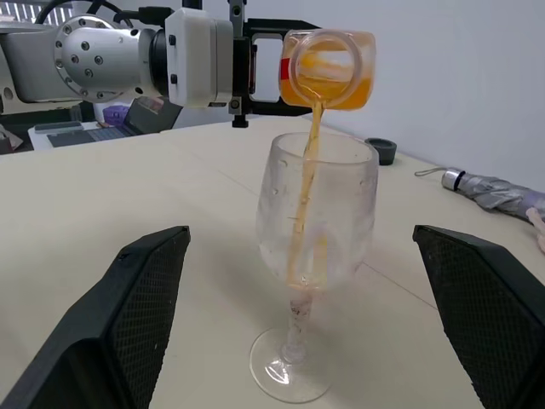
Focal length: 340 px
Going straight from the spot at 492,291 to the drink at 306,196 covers 114 millimetres.
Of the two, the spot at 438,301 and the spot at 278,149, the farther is the spot at 278,149.
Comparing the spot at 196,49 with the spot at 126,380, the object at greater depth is the spot at 196,49.
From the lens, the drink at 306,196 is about 177 millimetres away.
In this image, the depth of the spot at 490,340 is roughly 69 millimetres.
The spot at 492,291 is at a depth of 69 millimetres.
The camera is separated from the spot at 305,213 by 181 millimetres.
